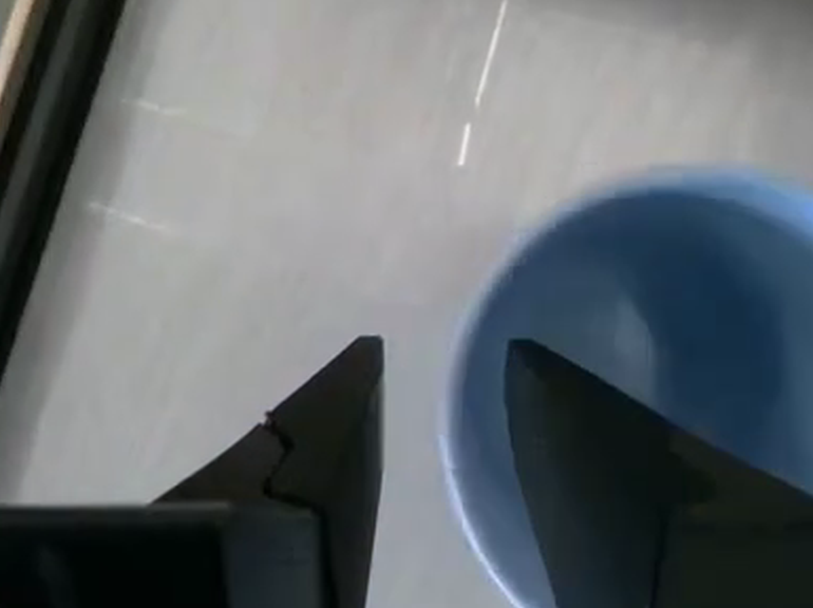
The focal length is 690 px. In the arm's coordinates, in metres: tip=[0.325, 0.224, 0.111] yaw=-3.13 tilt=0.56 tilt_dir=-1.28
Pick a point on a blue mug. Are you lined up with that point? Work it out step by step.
Blue mug: at (704, 283)
Spot straight below the gripper: (477, 371)
Gap right in the image ≈ 0.054 m
Gap up in the image ≈ 0.019 m
Image right, in the arm's axes = (cos(yaw), sin(yaw)) = (cos(-3.13), sin(-3.13)) = (-1.000, -0.012)
Image up, in the arm's axes = (-sin(yaw), cos(yaw)) = (0.012, -1.000)
Move = gap right × image right + gap up × image up = 0.054 × (-1.000, -0.012) + 0.019 × (0.012, -1.000) = (-0.054, -0.020) m
Target = tip + move = (0.325, 0.224) + (-0.054, -0.020) = (0.271, 0.204) m
Distance to move = √((-0.054)² + (-0.020)²) = 0.058 m
Lined up (within 0.02 m)? 0.058 ≥ 0.02, so no
